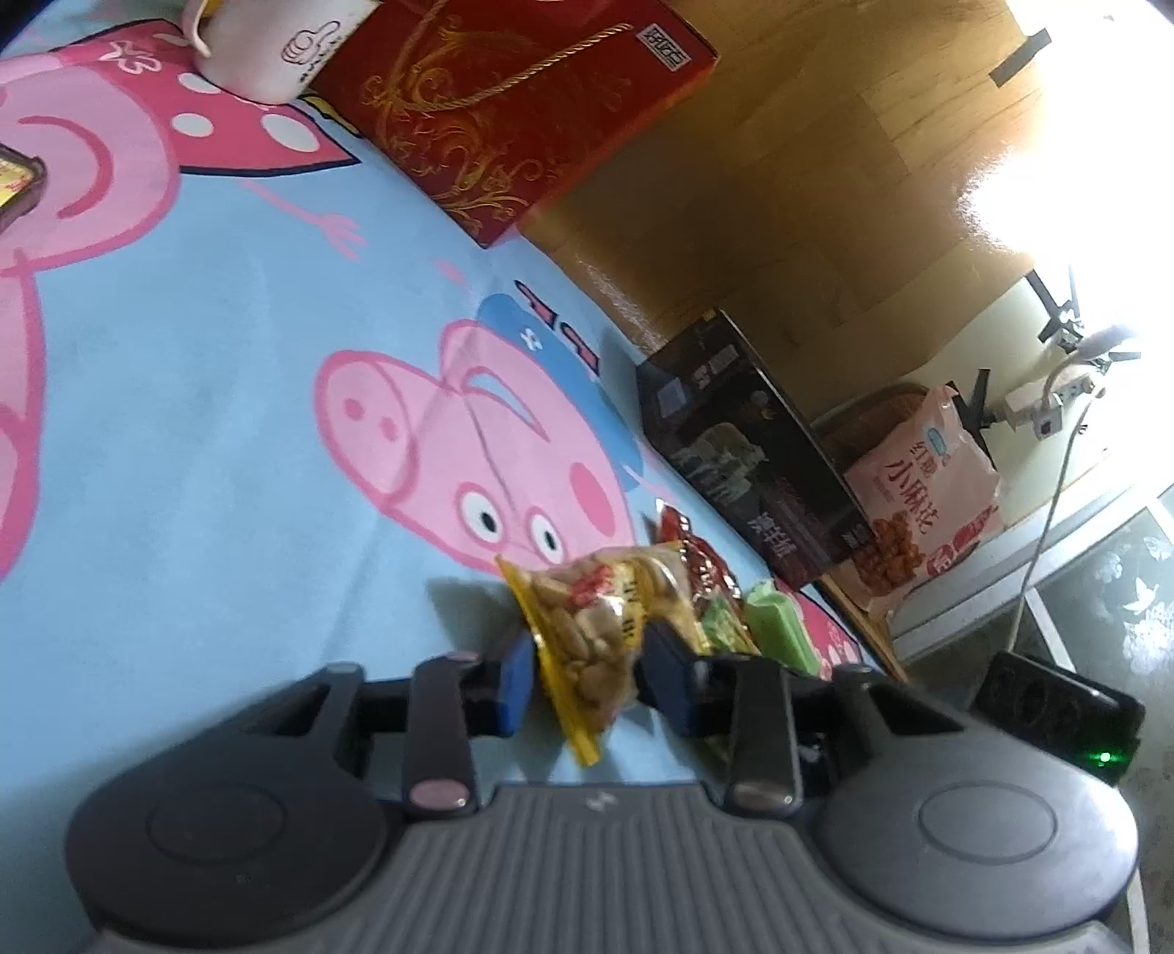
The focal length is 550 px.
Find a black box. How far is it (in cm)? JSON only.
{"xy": [715, 412], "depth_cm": 33.2}
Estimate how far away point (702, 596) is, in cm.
25.6
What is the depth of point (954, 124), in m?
0.329
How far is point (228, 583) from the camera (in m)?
0.099
